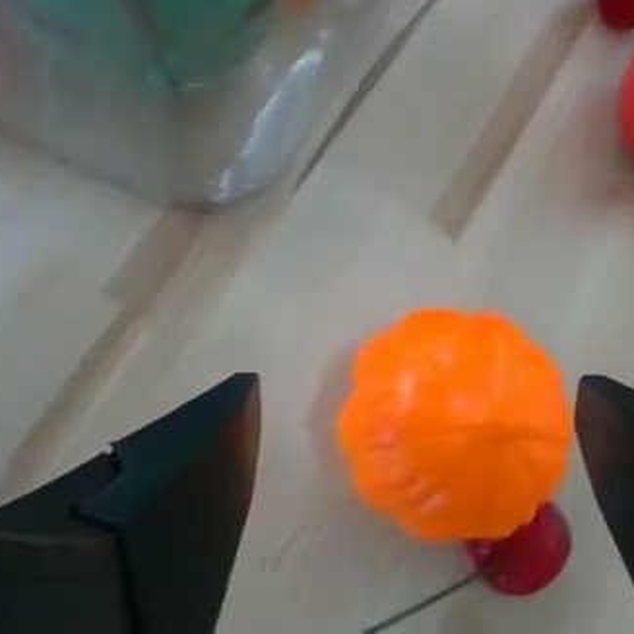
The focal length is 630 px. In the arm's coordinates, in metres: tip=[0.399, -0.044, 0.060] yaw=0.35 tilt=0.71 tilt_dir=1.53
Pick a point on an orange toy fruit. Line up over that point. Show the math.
Orange toy fruit: pixel (454, 419)
Going straight down, the gripper lands at: (380, 413)
Offset right in the picture ≈ 0.013 m
Offset up in the picture ≈ -0.002 m
Picture right, in the arm's axes = (cos(yaw), sin(yaw)) = (cos(0.35), sin(0.35)) = (0.939, 0.343)
Picture up, in the arm's axes = (-sin(yaw), cos(yaw)) = (-0.343, 0.939)
Move = offset right × picture right + offset up × picture up = 0.013 × (0.939, 0.343) + (-0.002) × (-0.343, 0.939) = (0.013, 0.003) m
New position = tip + move = (0.399, -0.044) + (0.013, 0.003) = (0.412, -0.041) m
Distance to move = √(0.013² + 0.003²) = 0.013 m
Lined up before the move (within 0.02 m)? 0.013 < 0.02, so yes
